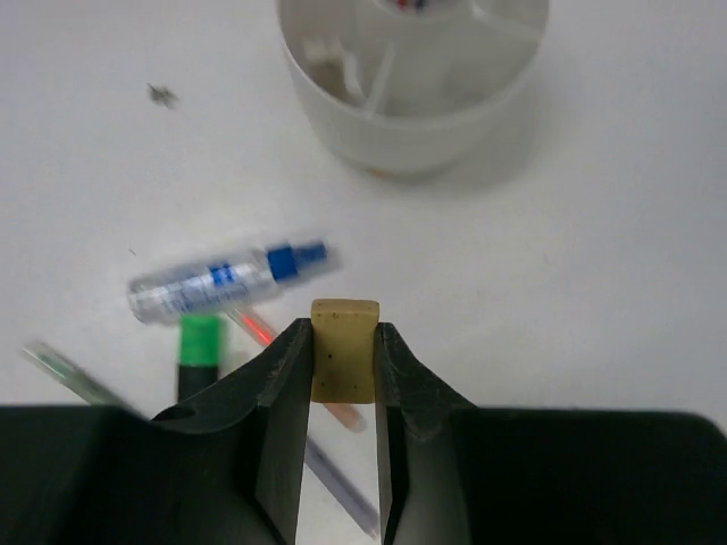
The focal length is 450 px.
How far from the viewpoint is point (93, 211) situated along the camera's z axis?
1.027ft

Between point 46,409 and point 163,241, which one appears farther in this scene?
point 163,241

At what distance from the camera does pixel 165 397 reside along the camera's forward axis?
29.7cm

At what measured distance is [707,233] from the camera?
311mm

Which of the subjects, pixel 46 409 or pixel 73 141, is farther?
pixel 73 141

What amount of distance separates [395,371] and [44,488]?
0.241 ft

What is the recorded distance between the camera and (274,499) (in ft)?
0.276

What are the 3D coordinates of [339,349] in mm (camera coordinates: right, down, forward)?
(-6, 22, 143)

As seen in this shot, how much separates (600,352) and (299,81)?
25.9cm

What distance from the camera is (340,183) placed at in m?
0.315

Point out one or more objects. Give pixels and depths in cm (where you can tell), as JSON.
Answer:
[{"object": "clear tube", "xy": [227, 278]}, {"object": "beige eraser", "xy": [344, 363], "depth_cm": 14.4}, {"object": "white tub", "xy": [409, 125], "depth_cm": 22.4}, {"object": "thin red-tipped pen", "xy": [256, 329], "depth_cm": 29.7}, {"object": "table", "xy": [591, 284], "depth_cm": 30.6}, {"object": "green-capped highlighter", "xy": [200, 341], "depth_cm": 28.7}]

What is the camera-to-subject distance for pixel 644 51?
12.93 inches

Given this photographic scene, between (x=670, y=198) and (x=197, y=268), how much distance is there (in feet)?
1.087

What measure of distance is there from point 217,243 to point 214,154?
0.214 feet

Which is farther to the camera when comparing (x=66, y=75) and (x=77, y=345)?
(x=66, y=75)

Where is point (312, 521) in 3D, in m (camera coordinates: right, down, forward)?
(-0.030, 0.158, 0.287)

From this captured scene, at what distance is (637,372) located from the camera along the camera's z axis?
0.299 meters

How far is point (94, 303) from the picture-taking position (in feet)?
1.000
